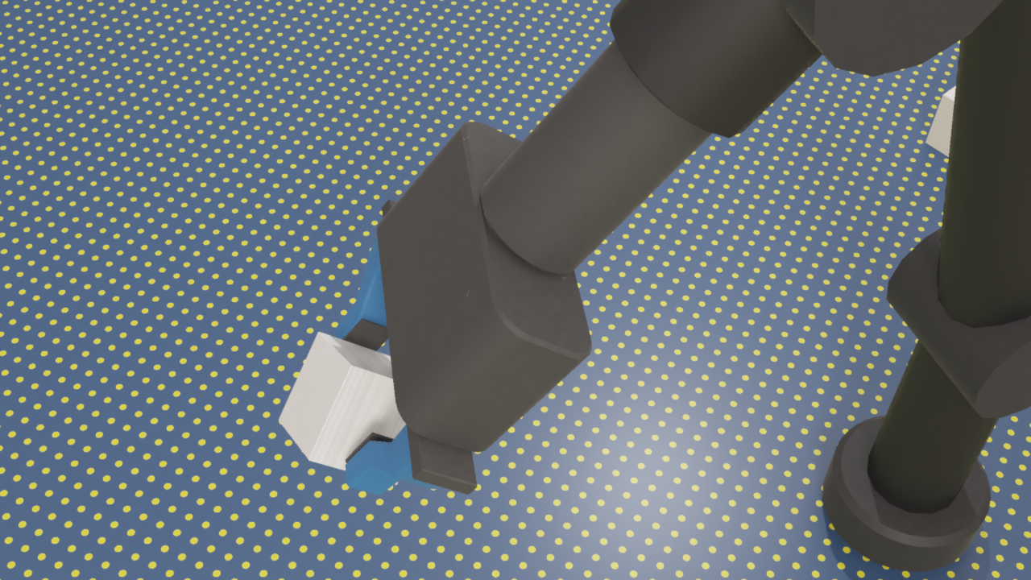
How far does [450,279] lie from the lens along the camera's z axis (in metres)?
0.408

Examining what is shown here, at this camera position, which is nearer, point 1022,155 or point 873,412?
point 1022,155

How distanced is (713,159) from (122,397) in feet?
1.492

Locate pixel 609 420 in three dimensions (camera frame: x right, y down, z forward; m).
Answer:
(0.058, 0.081, 0.791)

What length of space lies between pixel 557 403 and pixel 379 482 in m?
0.361

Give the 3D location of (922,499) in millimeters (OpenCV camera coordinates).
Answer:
(224, 115, 702)

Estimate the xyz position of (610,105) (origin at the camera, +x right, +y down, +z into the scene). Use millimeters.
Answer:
(27, -54, 370)

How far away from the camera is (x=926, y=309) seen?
61.7 cm

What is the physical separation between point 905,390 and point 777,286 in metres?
0.211

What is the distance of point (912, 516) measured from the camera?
28.02 inches

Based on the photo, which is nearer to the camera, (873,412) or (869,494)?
(869,494)

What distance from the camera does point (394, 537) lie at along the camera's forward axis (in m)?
0.731

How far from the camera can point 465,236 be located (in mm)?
409

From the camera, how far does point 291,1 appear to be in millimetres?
1066

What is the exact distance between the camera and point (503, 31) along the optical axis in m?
1.049

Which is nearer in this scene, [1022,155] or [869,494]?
[1022,155]

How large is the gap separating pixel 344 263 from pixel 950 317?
420mm

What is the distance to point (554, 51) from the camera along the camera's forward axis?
103.3cm

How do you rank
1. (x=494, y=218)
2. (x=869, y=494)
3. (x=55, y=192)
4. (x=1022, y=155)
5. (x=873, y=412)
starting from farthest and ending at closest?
1. (x=55, y=192)
2. (x=873, y=412)
3. (x=869, y=494)
4. (x=1022, y=155)
5. (x=494, y=218)

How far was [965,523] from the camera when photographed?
710mm

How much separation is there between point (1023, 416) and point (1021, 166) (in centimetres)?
35.5

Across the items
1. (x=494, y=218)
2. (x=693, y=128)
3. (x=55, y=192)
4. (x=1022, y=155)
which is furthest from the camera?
(x=55, y=192)

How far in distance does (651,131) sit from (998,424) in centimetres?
52.2
